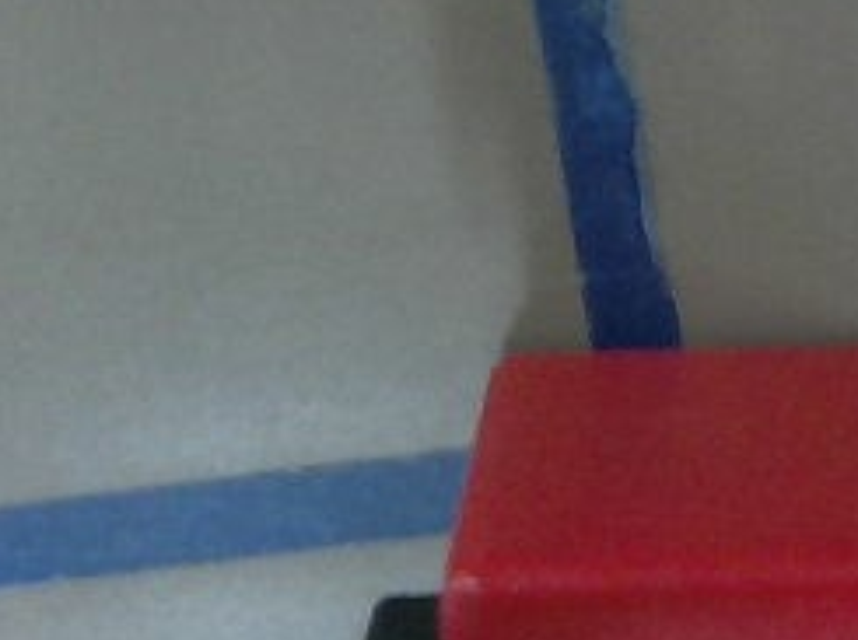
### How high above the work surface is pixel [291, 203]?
0.0 in

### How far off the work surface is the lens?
6.7 in

